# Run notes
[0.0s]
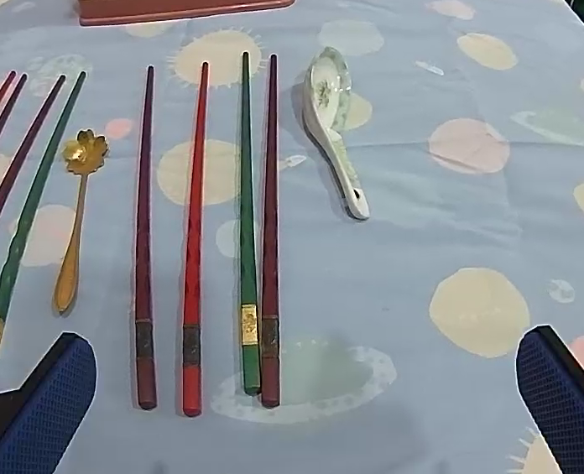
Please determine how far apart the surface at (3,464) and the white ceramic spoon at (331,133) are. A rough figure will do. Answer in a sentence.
Measured in 3D, the distance from the surface at (3,464) to the white ceramic spoon at (331,133) is 25cm.
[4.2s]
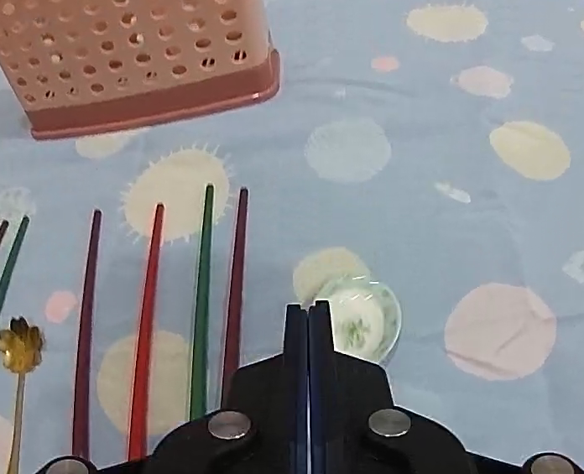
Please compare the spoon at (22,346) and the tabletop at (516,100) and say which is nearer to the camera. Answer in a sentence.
Between the spoon at (22,346) and the tabletop at (516,100), the one that comes first in depth is the spoon.
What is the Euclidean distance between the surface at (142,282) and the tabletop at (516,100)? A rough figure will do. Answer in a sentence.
Measured in 3D, the distance from the surface at (142,282) to the tabletop at (516,100) is 24cm.
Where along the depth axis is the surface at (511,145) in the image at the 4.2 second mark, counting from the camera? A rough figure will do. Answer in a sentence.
Judging by eye, the surface at (511,145) in the image at the 4.2 second mark is 27cm from the camera.
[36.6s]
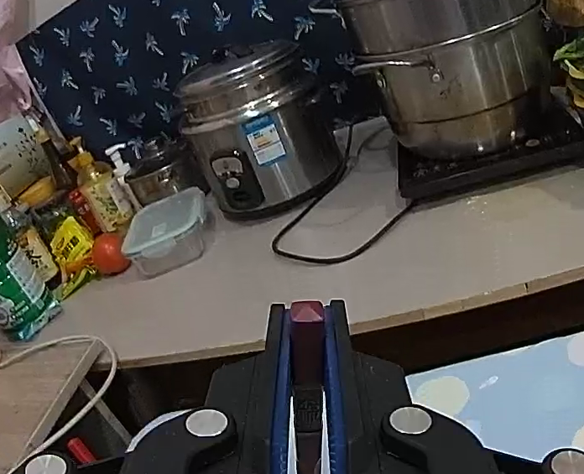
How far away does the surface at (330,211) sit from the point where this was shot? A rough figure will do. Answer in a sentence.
The estimated depth of the surface at (330,211) from the camera is 82cm.
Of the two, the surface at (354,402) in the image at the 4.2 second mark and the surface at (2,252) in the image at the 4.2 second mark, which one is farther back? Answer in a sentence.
Comparing the surface at (354,402) in the image at the 4.2 second mark with the surface at (2,252) in the image at the 4.2 second mark, the object at greater depth is the surface at (2,252) in the image at the 4.2 second mark.
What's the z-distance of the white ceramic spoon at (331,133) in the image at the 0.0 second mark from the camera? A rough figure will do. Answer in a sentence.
Looking through the camera, the white ceramic spoon at (331,133) in the image at the 0.0 second mark is about 29cm away.
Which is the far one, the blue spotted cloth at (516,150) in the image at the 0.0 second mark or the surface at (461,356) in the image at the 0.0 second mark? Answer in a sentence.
Of the blue spotted cloth at (516,150) in the image at the 0.0 second mark and the surface at (461,356) in the image at the 0.0 second mark, the one sitting further away is the blue spotted cloth at (516,150) in the image at the 0.0 second mark.
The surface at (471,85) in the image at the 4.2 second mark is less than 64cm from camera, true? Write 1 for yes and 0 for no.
1
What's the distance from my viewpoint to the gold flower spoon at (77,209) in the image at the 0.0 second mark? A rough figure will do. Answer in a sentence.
The distance between the camera and the gold flower spoon at (77,209) in the image at the 0.0 second mark comes out to 27cm.
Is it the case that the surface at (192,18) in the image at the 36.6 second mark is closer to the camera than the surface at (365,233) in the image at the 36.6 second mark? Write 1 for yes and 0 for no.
0
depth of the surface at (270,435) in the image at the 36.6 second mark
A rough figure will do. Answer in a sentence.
Measured from the camera, the surface at (270,435) in the image at the 36.6 second mark is 8cm away.
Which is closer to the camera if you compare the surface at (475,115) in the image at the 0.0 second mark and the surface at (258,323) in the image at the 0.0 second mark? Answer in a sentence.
Comparing how far the surface at (475,115) in the image at the 0.0 second mark and the surface at (258,323) in the image at the 0.0 second mark are from the camera, the nearer is the surface at (258,323) in the image at the 0.0 second mark.
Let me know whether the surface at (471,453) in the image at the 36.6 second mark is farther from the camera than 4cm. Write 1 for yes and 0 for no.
1
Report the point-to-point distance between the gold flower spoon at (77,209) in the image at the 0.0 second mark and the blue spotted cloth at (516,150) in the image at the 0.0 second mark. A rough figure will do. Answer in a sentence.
From the gold flower spoon at (77,209) in the image at the 0.0 second mark to the blue spotted cloth at (516,150) in the image at the 0.0 second mark it is 25cm.
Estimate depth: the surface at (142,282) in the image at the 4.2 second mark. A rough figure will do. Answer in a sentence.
The scene depth at the surface at (142,282) in the image at the 4.2 second mark is 25cm.
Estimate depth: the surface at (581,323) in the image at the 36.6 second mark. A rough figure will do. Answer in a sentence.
The camera is separated from the surface at (581,323) in the image at the 36.6 second mark by 66cm.
